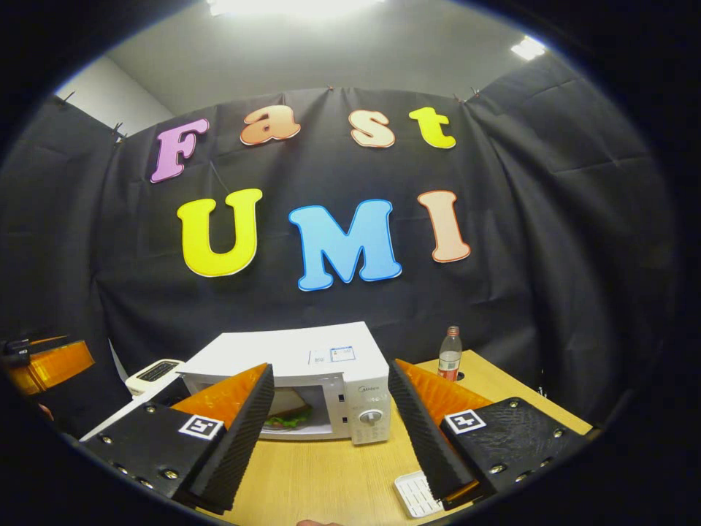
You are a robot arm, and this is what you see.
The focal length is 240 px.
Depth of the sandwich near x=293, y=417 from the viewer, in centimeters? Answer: 40.8 cm
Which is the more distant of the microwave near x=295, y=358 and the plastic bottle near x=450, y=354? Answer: The plastic bottle
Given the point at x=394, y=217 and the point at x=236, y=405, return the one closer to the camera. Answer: The point at x=236, y=405
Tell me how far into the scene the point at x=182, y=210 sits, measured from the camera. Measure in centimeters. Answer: 61.6 cm
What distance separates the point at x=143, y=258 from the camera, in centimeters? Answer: 55.6 cm
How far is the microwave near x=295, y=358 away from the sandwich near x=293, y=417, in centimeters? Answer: 19.3 cm
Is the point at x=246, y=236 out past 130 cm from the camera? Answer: Nope
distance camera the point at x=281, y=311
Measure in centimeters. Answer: 70.6 cm
